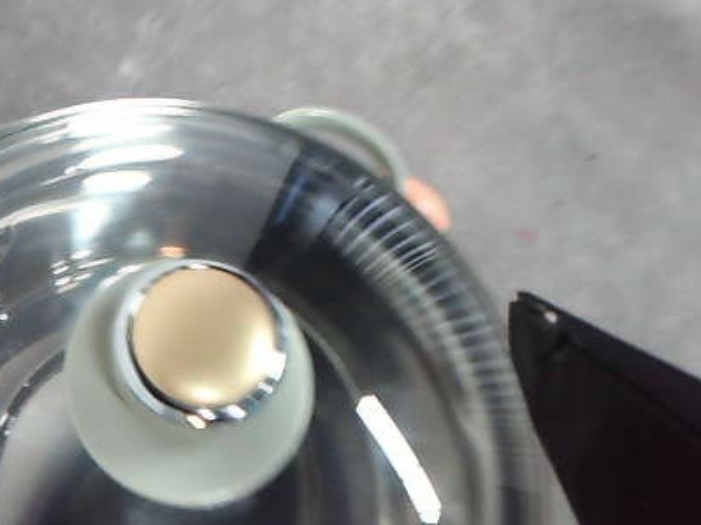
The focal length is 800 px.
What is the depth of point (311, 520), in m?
0.344
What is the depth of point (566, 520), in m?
0.397
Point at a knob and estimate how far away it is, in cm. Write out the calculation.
Location: (204, 346)
Edges: (65, 383), (313, 383)
Size in the image = 313 − 65 = 248 px
True size ≈ 7.1 cm
Depth = focal length × true size / size in the image = 800 × 7.1 / 248 = 22.9 cm
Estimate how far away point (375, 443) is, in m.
0.347
